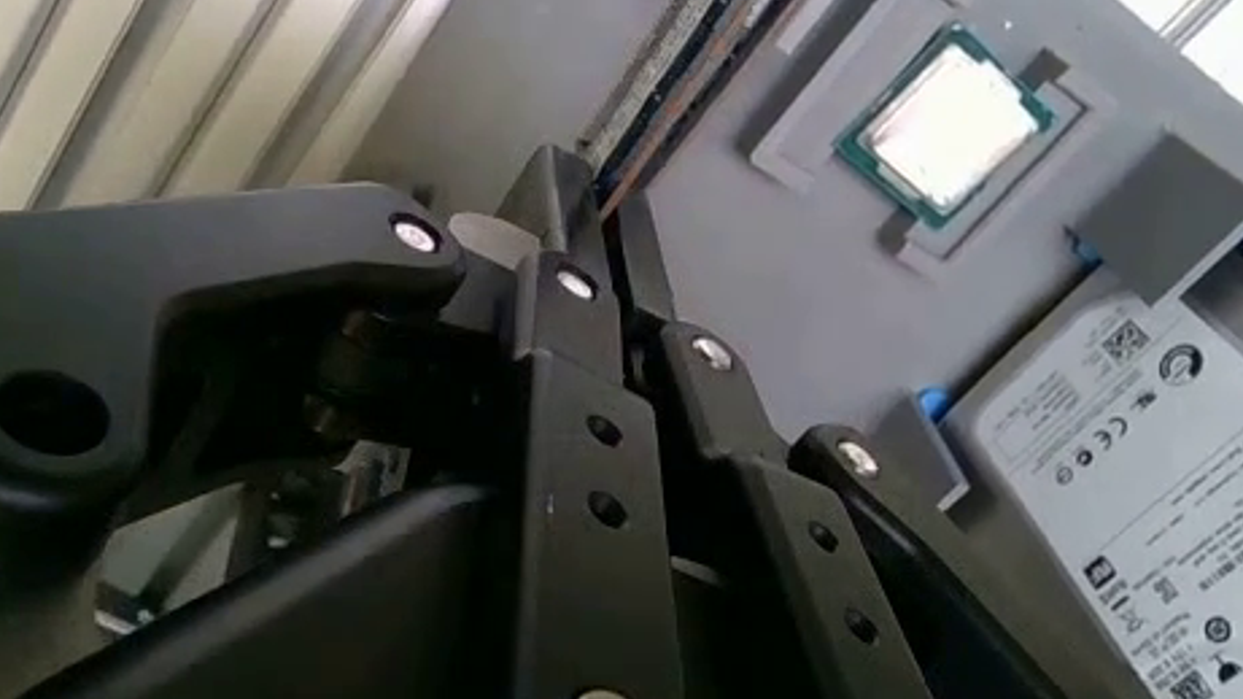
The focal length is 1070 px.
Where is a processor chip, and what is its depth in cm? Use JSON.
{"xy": [953, 117], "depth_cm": 24.1}
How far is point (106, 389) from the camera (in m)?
0.07
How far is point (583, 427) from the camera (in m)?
0.09
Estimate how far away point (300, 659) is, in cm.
6.5
